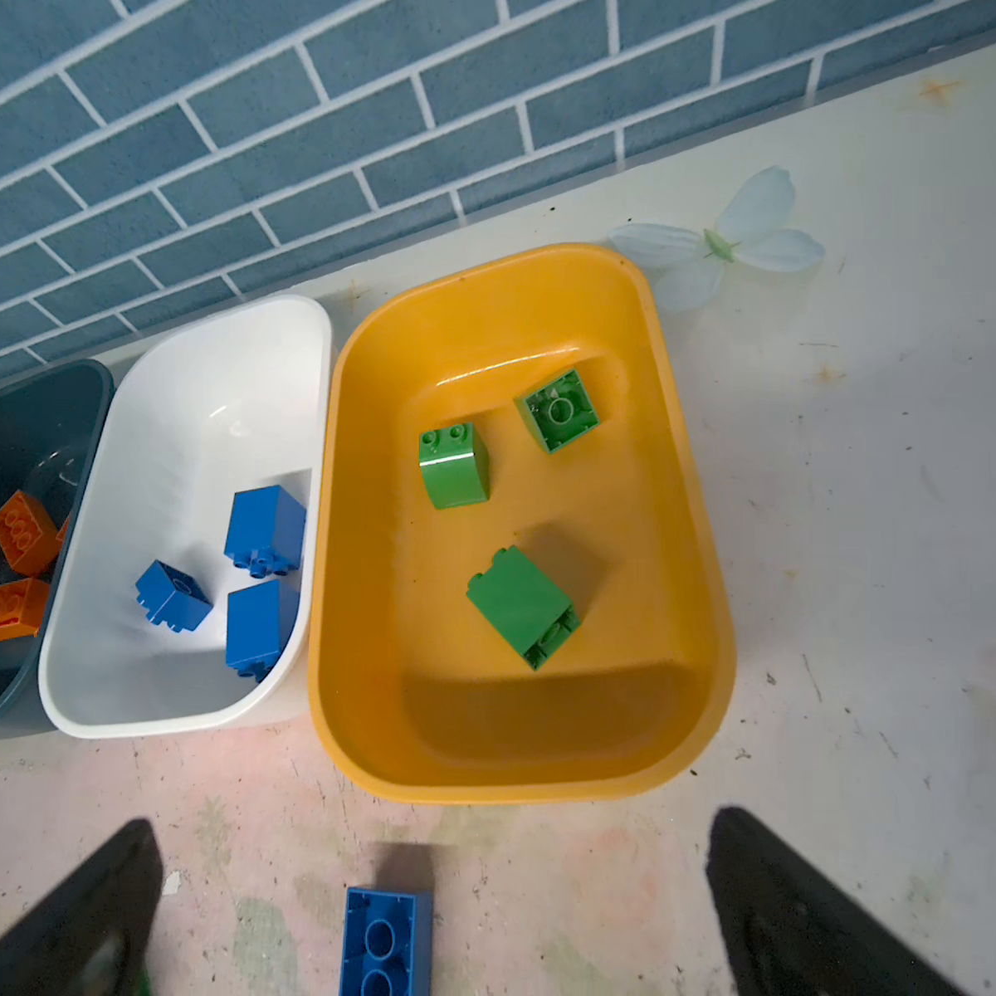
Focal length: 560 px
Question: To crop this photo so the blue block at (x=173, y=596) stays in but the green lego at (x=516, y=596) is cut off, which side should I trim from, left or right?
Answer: Right

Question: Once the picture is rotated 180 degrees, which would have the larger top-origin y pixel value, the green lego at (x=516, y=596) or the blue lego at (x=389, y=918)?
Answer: The green lego

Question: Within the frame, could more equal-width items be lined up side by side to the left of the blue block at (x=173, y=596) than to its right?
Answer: No

